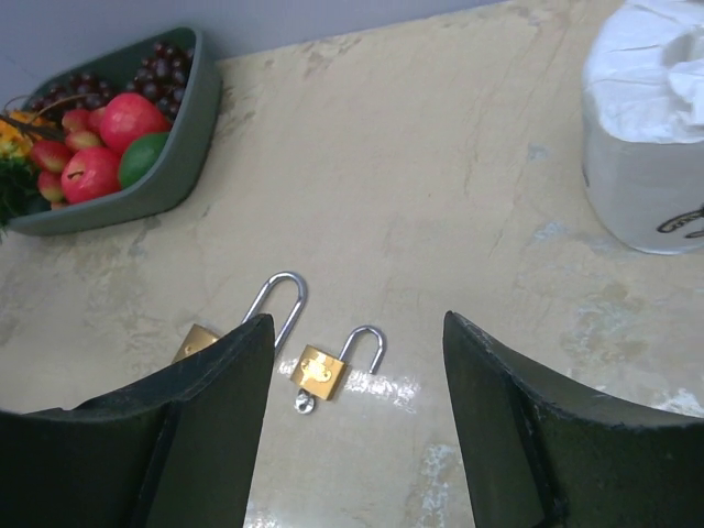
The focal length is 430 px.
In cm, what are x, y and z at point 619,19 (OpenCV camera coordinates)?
(14.0, -13.6, 23.1)

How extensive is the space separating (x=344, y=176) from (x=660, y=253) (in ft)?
0.854

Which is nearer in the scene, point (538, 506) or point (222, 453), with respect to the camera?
point (538, 506)

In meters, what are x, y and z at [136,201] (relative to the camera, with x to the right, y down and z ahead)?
(-0.236, -0.073, 0.453)

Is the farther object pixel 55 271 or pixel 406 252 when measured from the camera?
pixel 55 271

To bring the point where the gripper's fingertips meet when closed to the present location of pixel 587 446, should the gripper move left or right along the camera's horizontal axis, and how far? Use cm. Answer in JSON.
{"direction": "right", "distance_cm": 3.0}

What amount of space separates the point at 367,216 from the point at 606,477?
337 mm

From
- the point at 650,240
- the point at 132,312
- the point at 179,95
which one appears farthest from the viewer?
the point at 179,95

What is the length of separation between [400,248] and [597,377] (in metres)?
0.169

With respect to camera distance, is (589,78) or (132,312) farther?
(132,312)

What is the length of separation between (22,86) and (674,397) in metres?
0.943

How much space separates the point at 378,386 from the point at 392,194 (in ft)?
0.542

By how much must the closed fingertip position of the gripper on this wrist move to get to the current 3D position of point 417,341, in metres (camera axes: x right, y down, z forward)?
(0.043, 0.035, 0.171)

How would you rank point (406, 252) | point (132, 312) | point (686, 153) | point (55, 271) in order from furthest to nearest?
point (55, 271)
point (132, 312)
point (406, 252)
point (686, 153)

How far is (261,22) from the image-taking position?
510 mm

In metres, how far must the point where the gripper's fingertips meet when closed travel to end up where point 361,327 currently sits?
0.193

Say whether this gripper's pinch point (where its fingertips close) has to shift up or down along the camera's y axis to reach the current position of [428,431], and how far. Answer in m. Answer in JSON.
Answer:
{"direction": "down", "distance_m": 0.092}

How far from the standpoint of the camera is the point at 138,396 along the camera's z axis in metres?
0.077

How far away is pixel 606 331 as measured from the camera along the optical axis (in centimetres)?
27.4

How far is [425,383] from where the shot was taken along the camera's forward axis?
0.307 meters

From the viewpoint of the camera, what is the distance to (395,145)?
1.313 ft

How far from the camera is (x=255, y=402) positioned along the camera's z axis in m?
0.123

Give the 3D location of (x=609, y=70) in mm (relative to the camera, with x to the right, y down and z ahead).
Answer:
(129, -103, 221)

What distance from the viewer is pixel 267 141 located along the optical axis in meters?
0.475

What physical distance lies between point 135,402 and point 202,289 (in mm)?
374

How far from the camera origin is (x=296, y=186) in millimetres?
431

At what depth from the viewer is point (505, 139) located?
35.7cm
